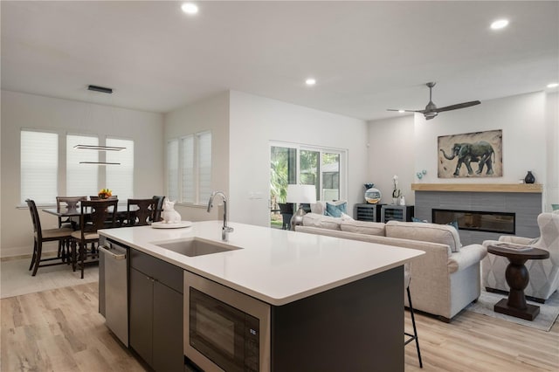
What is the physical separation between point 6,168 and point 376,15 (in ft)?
19.8

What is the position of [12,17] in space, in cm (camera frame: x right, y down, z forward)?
(-243, -153, 300)

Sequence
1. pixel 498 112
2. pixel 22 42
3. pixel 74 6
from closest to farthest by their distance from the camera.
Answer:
pixel 74 6, pixel 22 42, pixel 498 112

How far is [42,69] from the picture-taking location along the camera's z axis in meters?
4.33

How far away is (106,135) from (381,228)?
5537mm

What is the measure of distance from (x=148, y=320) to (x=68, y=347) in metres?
1.02

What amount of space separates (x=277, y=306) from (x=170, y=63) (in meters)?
3.78

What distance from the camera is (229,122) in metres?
5.25

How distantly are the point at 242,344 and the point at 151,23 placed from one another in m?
2.99

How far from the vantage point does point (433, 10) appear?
287cm

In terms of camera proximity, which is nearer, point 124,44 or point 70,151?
point 124,44

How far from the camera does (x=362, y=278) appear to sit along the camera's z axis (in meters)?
1.52

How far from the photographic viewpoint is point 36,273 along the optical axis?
4.49m

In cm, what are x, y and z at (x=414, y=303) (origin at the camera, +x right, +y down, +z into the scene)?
(128, 112, 313)

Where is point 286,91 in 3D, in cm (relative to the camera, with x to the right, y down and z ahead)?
(11, -154, 534)

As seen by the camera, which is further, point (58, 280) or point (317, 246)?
point (58, 280)

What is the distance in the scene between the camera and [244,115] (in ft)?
17.9

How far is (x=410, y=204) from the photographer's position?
23.7 ft

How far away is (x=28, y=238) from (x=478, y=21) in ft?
23.4

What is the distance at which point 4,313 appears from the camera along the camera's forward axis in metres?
3.19

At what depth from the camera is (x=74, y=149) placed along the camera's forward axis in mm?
6047

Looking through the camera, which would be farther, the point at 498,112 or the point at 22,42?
the point at 498,112

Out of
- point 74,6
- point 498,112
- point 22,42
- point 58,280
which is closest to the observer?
point 74,6
